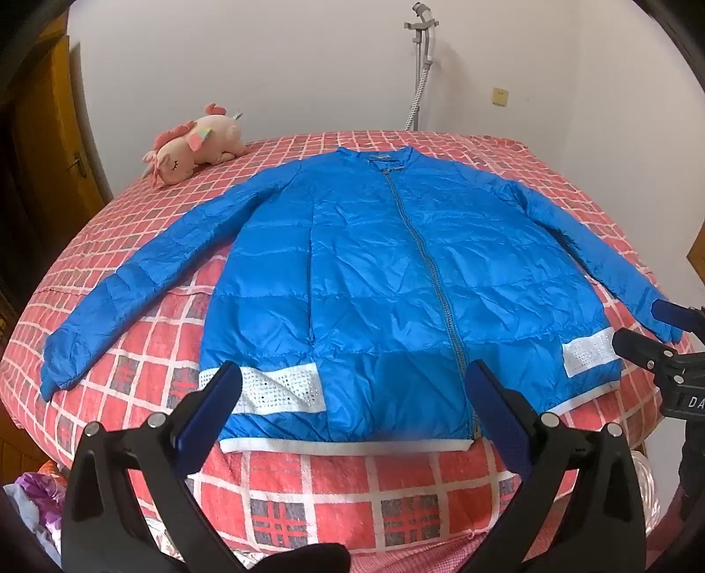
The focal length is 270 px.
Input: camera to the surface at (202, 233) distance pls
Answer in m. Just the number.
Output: 0.326
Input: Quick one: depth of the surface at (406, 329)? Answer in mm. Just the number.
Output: 237
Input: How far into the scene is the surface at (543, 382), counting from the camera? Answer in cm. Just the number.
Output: 19.1
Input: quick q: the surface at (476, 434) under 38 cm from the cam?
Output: yes
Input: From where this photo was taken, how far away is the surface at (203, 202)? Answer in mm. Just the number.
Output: 462
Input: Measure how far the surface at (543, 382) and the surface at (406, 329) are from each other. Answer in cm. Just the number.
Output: 14.1
